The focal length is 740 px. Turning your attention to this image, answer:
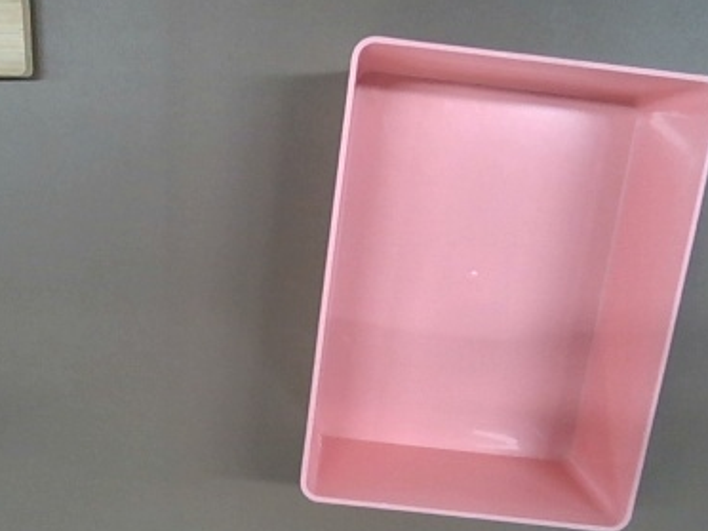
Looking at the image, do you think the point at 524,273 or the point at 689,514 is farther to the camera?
the point at 689,514

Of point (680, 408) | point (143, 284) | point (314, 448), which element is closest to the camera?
point (314, 448)

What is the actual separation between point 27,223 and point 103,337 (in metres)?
0.111

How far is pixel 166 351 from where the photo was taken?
0.603m

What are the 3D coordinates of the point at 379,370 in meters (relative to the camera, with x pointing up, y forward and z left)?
(-0.088, 0.616, -0.020)

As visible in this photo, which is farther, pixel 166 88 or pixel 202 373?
pixel 202 373

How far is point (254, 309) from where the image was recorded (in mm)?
602

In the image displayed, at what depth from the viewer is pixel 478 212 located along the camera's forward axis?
23.62 inches

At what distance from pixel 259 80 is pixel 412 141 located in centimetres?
12.8

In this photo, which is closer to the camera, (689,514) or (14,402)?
(14,402)

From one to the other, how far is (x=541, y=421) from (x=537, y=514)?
102mm

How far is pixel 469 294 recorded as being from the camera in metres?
0.610

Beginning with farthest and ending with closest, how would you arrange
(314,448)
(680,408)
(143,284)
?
(680,408) > (143,284) > (314,448)

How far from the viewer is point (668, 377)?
631 millimetres

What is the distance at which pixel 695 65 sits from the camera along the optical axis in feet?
1.944

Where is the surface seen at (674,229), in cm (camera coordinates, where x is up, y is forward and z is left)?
(2.4, 52.8, -22.1)

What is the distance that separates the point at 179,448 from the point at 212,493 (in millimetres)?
50

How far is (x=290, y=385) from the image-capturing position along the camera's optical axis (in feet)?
2.013

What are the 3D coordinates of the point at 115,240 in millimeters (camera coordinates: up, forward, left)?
(20, 587, 194)

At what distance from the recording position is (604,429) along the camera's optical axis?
23.03 inches

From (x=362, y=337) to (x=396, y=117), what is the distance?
17.9cm

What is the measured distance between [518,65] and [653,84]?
95mm

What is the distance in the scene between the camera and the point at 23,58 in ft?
1.798
